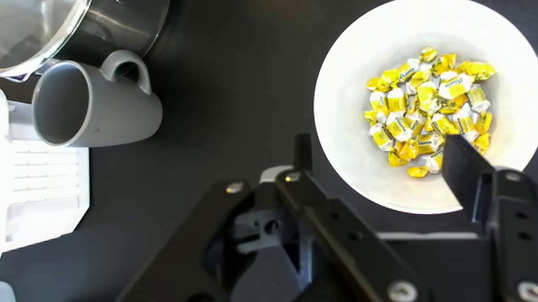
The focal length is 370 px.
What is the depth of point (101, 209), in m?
0.484
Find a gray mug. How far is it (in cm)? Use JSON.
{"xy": [110, 113], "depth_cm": 37.5}
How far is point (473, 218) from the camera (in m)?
0.139
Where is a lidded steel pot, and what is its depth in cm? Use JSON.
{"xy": [116, 26], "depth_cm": 41.4}
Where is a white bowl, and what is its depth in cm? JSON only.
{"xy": [341, 106], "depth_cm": 31.6}
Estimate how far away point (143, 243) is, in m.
0.453
